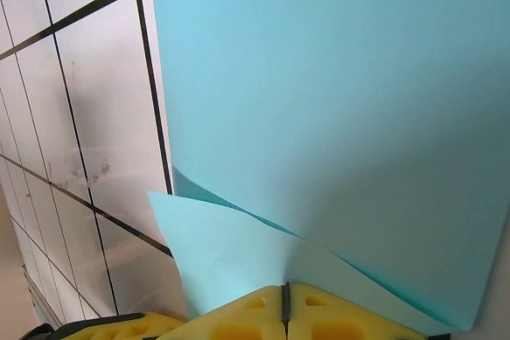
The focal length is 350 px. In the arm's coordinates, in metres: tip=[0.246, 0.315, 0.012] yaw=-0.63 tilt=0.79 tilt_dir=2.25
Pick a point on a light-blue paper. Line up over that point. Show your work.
Light-blue paper: pixel (351, 103)
Where the gripper would land: (293, 299)
Gap right in the picture ≈ 0.018 m
Gap up in the picture ≈ 0.054 m
Picture right, in the arm's axes = (cos(yaw), sin(yaw)) = (cos(-0.63), sin(-0.63)) = (0.808, -0.589)
Picture up, in the arm's axes = (-sin(yaw), cos(yaw)) = (0.589, 0.808)
Move = gap right * picture right + gap up * picture up = 0.018 * (0.808, -0.589) + 0.054 * (0.589, 0.808) = (0.046, 0.033) m
New position = tip + move = (0.246, 0.315) + (0.046, 0.033) = (0.292, 0.348) m
Length of the move = sqrt(0.046^2 + 0.033^2) = 0.057 m
Lined up before the move (within 0.02 m)? 0.057 >= 0.02, so no
